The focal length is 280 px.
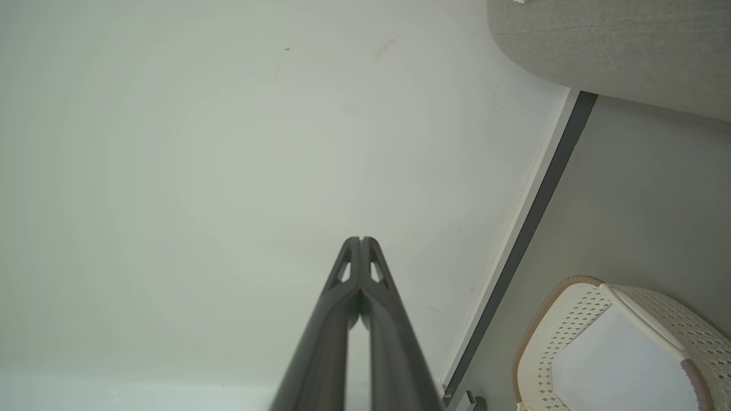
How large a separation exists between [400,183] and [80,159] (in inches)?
25.47

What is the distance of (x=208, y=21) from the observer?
0.438m

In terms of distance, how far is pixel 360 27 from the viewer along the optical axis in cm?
45.8

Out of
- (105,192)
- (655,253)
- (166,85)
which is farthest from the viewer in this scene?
(105,192)

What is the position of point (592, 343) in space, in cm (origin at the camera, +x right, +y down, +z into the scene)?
(39.2, 20.0, 46.4)

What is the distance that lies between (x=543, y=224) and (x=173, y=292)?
957mm

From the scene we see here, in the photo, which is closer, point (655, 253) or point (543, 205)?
point (655, 253)

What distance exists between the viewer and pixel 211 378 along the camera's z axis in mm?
930

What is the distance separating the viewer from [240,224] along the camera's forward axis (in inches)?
25.10

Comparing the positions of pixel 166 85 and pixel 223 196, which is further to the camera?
pixel 223 196

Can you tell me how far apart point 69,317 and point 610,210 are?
4.394ft

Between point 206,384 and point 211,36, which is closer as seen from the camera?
point 211,36

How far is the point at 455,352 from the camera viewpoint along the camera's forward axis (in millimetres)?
951

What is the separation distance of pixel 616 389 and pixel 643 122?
440 mm

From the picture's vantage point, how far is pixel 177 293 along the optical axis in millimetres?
730

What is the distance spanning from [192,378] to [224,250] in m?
0.572

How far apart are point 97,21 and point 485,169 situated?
750 millimetres

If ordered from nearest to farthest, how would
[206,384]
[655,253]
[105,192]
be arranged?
[655,253] → [105,192] → [206,384]

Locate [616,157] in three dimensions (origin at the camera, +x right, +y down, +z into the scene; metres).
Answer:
(0.463, -0.128, 0.496)

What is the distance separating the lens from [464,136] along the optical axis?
567 millimetres

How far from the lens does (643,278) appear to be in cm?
44.0

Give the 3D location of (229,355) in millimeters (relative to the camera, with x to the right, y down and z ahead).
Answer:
(-426, 407, 876)

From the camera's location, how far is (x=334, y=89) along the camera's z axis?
50.6 centimetres
